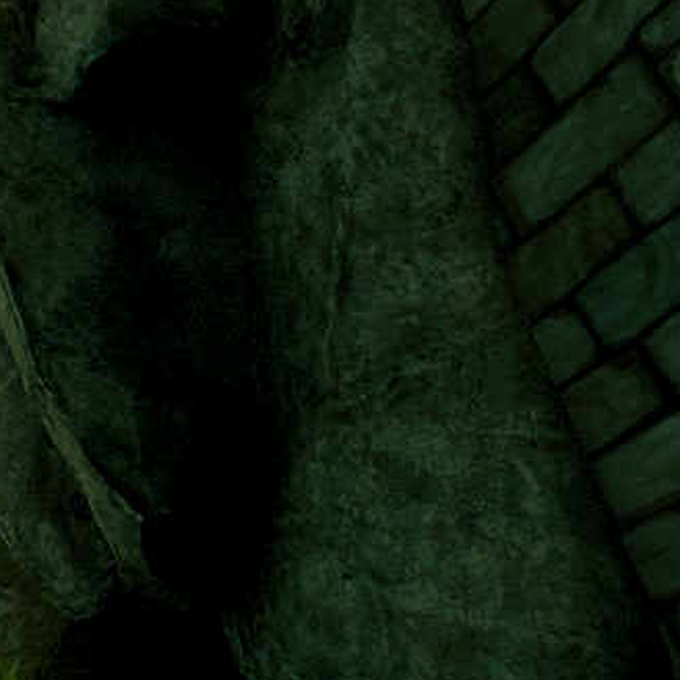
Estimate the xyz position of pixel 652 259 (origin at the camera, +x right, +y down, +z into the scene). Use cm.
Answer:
(168, -42, 352)

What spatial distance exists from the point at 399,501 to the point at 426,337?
1034 mm

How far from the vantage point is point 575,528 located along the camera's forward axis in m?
3.49

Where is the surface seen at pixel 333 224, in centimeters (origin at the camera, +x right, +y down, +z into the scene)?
(-1, -71, 452)

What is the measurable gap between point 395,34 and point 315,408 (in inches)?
95.2

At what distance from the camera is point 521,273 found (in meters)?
4.00

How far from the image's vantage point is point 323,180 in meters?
4.66

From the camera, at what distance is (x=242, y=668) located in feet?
14.6

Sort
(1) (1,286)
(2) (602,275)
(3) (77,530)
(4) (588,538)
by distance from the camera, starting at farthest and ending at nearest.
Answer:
(3) (77,530) > (1) (1,286) > (2) (602,275) > (4) (588,538)

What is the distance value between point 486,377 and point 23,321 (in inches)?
119

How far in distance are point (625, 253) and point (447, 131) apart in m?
1.39

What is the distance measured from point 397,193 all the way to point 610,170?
50.9 inches

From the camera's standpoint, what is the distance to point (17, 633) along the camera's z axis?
6829 mm

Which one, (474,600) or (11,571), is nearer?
(474,600)

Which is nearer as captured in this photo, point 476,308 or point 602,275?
point 602,275

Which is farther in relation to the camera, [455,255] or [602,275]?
[455,255]

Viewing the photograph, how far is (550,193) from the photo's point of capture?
394 centimetres

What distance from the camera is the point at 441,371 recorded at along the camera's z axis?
4.07 metres

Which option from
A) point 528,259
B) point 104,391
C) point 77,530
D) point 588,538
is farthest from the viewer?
point 77,530

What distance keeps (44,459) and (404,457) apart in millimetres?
3001

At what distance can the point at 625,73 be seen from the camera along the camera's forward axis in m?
3.75

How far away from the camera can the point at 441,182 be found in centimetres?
430

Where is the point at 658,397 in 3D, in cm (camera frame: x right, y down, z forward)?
(171, 31, 339)
